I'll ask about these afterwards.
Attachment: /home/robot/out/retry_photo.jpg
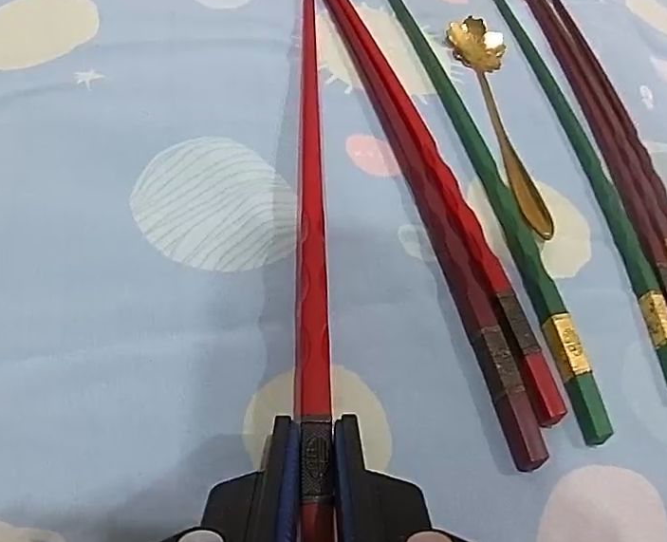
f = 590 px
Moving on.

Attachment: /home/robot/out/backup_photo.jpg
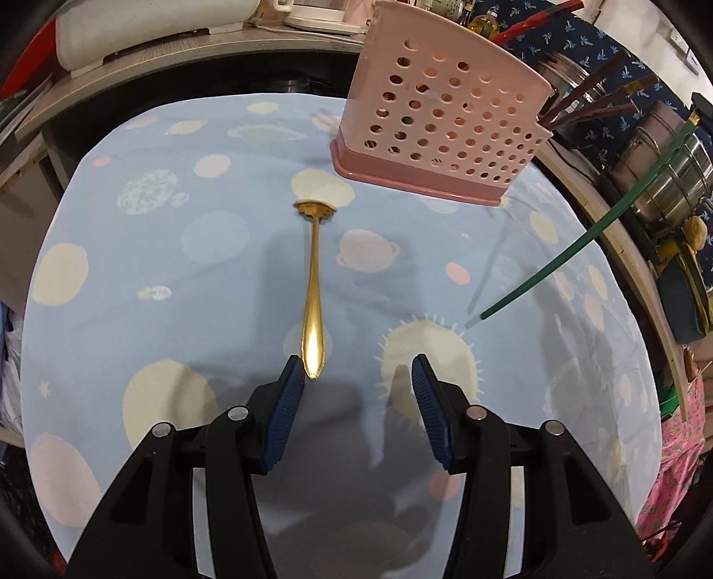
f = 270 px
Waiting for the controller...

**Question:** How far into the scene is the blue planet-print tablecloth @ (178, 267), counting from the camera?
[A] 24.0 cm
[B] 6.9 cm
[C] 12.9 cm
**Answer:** C

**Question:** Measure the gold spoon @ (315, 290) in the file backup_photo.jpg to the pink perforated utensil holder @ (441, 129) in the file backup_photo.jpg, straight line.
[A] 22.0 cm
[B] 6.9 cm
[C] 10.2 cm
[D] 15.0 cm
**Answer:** D

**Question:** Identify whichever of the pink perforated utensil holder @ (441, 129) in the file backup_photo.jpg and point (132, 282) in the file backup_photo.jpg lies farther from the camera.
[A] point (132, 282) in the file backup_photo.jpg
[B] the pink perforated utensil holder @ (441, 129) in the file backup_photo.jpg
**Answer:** B

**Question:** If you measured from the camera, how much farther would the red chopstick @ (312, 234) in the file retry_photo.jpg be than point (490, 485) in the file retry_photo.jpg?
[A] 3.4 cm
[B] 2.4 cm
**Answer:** B

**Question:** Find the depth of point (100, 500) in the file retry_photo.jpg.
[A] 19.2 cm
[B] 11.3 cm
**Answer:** B

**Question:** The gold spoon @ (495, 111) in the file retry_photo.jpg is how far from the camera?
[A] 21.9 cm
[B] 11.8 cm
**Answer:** A

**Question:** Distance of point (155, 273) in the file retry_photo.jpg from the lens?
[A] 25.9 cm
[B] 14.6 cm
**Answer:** B

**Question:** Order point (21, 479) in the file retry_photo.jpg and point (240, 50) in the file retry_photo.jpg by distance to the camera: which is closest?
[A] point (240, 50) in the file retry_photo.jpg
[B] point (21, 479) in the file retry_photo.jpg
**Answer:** B

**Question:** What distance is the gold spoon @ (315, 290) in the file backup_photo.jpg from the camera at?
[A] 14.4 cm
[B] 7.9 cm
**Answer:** A

